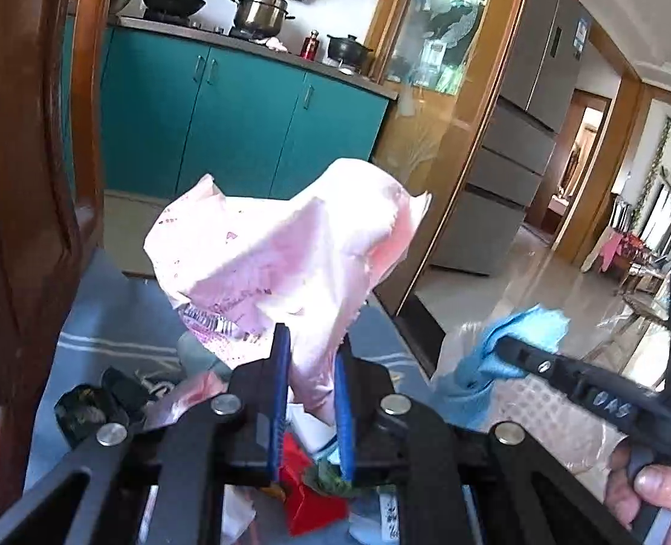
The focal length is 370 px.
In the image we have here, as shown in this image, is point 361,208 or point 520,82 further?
point 520,82

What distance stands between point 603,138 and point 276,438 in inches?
184.82

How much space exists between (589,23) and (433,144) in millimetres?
1517

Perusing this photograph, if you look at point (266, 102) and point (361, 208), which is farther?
point (266, 102)

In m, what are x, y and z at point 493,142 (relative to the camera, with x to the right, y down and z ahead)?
(0.807, -0.636, 1.672)

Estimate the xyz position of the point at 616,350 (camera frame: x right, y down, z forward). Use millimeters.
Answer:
(1390, 410, 1417)

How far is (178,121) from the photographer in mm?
1340

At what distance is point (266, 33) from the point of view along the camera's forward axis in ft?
4.672

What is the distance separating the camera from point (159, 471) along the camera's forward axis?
6.3 centimetres

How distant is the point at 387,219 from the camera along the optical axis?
0.353 feet

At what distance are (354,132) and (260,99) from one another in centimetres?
45.8

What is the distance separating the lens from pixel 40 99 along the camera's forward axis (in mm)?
183

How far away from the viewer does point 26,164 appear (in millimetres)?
180

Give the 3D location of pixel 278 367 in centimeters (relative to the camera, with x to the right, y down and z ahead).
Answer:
(-1.5, 2.6, 9.8)

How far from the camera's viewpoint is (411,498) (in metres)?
0.056

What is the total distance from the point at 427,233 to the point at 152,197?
1167mm

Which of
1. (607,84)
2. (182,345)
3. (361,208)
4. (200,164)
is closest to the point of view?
(361,208)

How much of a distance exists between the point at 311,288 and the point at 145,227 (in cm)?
143.5

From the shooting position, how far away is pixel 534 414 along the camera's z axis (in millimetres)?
520

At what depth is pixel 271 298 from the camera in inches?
4.47

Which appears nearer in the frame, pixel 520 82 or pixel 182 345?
pixel 182 345

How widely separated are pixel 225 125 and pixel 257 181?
296 millimetres

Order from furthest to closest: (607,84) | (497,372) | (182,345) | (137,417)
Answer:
(607,84), (182,345), (137,417), (497,372)
